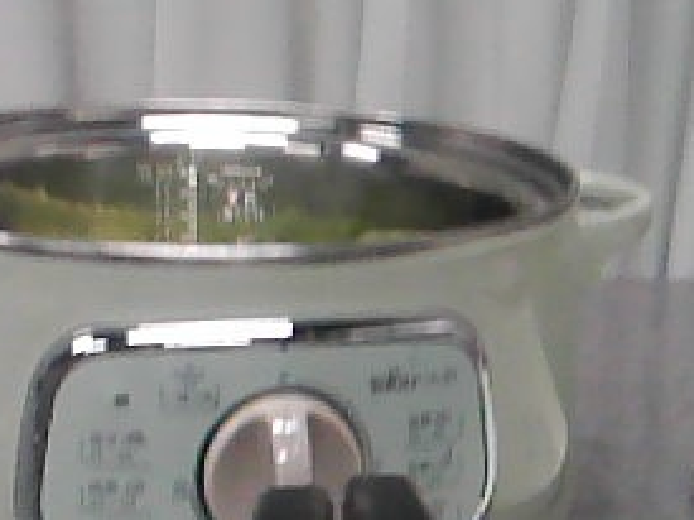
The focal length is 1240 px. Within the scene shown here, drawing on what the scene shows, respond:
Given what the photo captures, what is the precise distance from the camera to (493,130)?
30.89 inches

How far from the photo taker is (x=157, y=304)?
0.293 metres

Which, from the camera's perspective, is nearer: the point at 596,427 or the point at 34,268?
the point at 34,268

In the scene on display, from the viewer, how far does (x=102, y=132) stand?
1.636ft

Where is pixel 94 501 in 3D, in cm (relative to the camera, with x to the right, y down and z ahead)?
(-6.0, 5.7, 29.6)

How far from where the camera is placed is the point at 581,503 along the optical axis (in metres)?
0.483

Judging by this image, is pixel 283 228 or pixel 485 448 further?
pixel 283 228

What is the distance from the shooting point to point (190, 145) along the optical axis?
0.509 metres

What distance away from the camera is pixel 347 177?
0.500 metres

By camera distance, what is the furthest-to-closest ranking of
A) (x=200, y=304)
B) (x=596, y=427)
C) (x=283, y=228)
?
(x=596, y=427), (x=283, y=228), (x=200, y=304)

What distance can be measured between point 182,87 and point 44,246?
461 millimetres

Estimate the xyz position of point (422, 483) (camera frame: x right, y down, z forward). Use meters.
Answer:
(0.019, 0.056, 0.315)

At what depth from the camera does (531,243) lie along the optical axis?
34.1cm

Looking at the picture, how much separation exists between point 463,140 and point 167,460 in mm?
222

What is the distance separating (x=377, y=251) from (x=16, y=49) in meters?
0.490

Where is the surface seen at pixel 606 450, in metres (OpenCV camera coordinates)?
(0.110, 0.081, 0.534)

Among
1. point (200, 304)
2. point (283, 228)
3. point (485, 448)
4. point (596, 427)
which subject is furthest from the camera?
point (596, 427)

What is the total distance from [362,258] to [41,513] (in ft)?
0.321

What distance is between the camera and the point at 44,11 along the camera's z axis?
73.7cm

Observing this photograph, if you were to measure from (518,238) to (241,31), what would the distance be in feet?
1.454

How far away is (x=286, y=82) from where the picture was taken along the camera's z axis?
0.765 m

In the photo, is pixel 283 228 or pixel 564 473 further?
pixel 283 228

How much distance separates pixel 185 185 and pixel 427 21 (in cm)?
28.9
